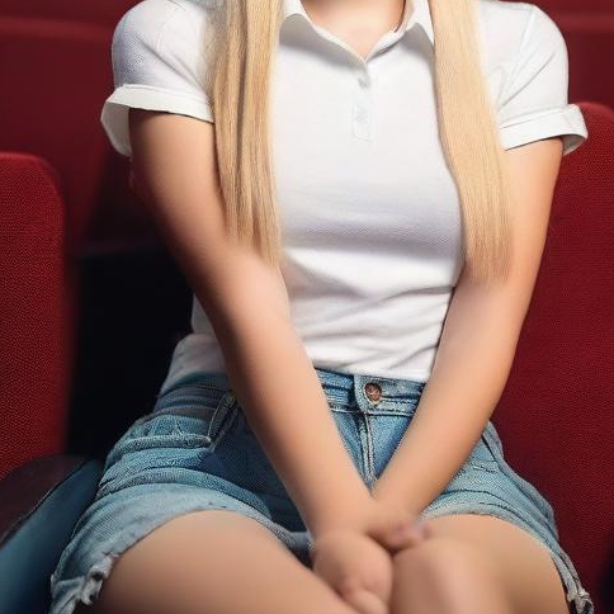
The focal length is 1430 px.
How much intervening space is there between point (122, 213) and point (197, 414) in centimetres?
58

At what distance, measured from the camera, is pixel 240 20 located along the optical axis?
106cm

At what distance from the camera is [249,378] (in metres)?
1.00

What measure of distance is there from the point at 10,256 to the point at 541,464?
1.44 feet

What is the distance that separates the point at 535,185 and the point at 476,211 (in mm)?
72

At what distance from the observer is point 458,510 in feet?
3.26

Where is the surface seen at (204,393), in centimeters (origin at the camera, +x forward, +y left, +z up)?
(108, 8, -6)

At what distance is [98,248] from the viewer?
1387 millimetres

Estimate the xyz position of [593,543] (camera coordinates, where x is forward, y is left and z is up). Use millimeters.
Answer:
(1121, -222, -183)

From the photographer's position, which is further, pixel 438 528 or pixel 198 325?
pixel 198 325

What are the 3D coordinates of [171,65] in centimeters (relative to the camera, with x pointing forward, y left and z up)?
(105, 10, 18)

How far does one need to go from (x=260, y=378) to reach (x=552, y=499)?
0.28 metres

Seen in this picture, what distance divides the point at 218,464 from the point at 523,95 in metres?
0.36

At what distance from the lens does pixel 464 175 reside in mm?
1030

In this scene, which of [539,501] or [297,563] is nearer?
[297,563]

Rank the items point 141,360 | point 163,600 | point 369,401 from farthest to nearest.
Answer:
point 141,360
point 369,401
point 163,600

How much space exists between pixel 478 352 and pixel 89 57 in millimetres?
761

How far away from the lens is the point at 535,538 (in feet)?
3.28

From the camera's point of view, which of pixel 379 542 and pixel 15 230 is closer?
pixel 379 542

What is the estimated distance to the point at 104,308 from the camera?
4.54ft

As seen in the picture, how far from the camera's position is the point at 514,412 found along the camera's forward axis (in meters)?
1.14

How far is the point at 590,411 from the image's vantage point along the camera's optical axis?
1126mm

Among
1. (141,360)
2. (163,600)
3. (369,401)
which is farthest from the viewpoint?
(141,360)
